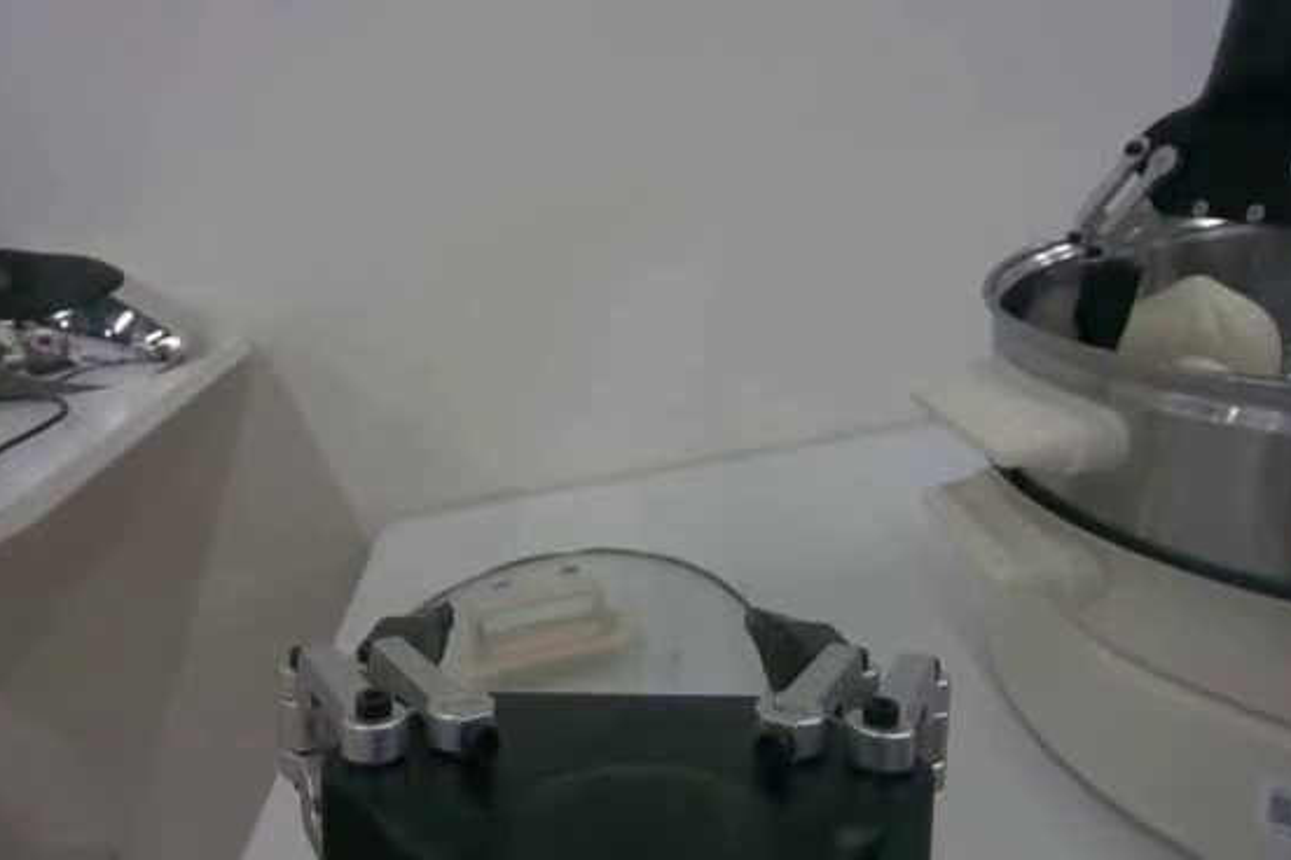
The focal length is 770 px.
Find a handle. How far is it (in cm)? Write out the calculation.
Pixel: (1037, 428)
Endpoints: (935, 384), (1116, 465)
Span in the image = √((1116 − 935)² + (465 − 384)²) = 198 px
Actual span ≈ 7.5 cm
Distance from the camera = focal length × actual span / span in the image = 770 × 7.5 / 198 = 29.2 cm
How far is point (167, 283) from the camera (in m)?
0.66
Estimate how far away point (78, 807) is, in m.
0.88
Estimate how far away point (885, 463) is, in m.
0.66
